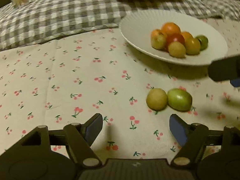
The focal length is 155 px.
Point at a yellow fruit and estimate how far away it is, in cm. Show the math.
Pixel: (156, 99)
Opposite edges: (156, 88), (156, 111)
Span in pixels = 111 - 88 = 23 px
Actual span ≈ 2.9 cm
Distance from the camera = focal length × actual span / span in pixels = 155 × 2.9 / 23 = 19.5 cm
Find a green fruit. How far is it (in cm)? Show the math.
Pixel: (180, 99)
Opposite edges: (167, 97), (192, 102)
Span in pixels = √((192 - 167)² + (102 - 97)²) = 25 px
Actual span ≈ 3.2 cm
Distance from the camera = focal length × actual span / span in pixels = 155 × 3.2 / 25 = 19.8 cm
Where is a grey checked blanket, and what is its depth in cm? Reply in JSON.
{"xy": [65, 9], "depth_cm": 32.2}
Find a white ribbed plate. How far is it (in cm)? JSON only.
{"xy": [138, 28], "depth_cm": 30.2}
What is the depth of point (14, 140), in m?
0.149
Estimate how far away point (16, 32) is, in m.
0.283
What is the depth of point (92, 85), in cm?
22.7
